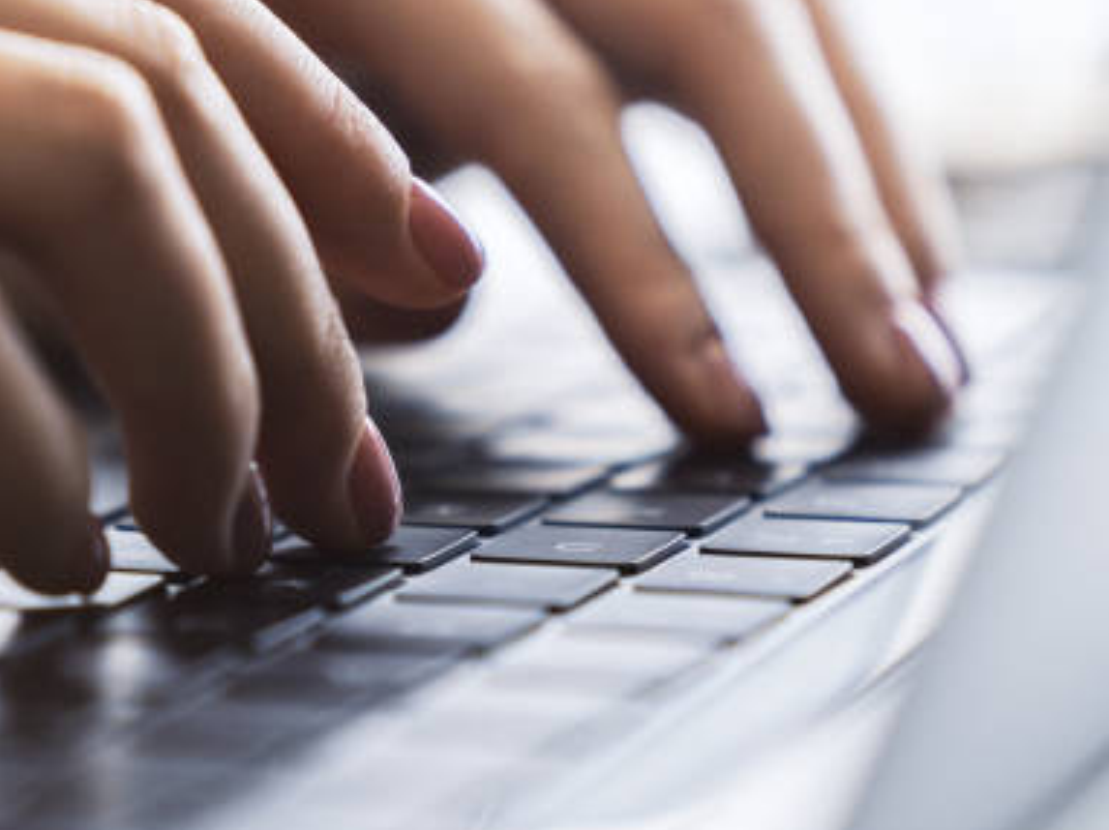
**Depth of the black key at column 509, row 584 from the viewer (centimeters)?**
Roughly 21.5 cm

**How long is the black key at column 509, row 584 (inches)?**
Roughly 0.6 in

